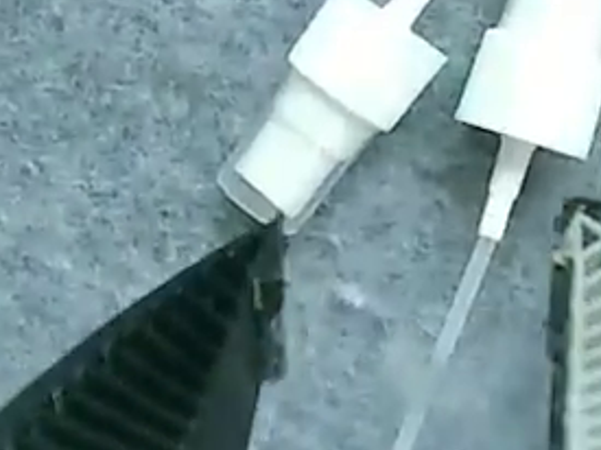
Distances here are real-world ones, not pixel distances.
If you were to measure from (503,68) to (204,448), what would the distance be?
86 millimetres

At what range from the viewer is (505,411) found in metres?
0.184

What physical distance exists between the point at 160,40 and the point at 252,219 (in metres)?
0.038

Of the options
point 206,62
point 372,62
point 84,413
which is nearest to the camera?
point 84,413

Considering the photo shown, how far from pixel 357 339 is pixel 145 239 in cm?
4.4

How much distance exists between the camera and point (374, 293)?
18.5cm

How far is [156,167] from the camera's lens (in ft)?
0.617

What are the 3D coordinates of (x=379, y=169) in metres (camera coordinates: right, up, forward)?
(0.015, 0.010, 0.182)

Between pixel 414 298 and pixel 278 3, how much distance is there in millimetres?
60

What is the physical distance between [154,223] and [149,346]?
82 mm

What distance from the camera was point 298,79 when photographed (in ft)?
0.547

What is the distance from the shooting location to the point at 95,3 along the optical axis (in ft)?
0.608

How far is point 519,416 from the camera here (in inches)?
7.25

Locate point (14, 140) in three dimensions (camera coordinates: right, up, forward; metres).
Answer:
(-0.055, 0.016, 0.191)

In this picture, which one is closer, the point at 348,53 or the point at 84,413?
the point at 84,413

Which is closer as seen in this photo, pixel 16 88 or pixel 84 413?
pixel 84 413

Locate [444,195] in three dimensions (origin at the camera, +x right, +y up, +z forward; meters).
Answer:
(0.026, 0.005, 0.181)

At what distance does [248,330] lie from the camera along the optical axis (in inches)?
4.76

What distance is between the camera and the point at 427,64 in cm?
16.4

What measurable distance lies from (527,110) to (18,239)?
10.0 centimetres

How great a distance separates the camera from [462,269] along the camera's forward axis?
182mm

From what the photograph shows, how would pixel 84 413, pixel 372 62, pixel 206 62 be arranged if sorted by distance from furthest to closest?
pixel 206 62 > pixel 372 62 > pixel 84 413

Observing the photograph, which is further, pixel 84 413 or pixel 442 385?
pixel 442 385
